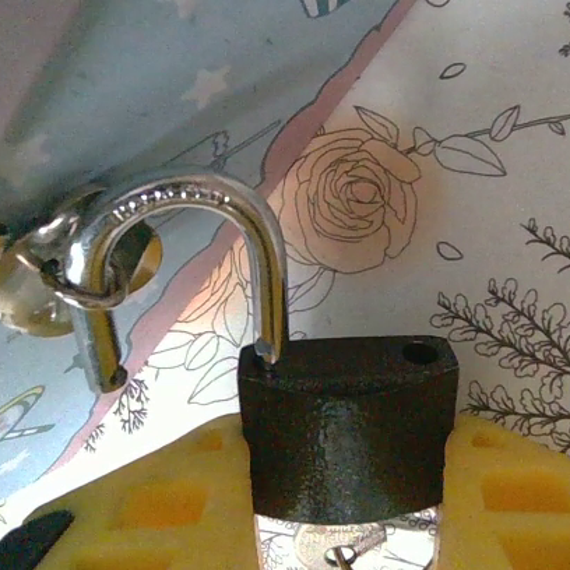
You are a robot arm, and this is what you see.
In which direction, right or left, would the shiny curved steel shackle travel across the frame if it were taken away from the middle? -> left
Which side edge, right or left, could the shiny curved steel shackle reach with the shorter sideways trip? -> left
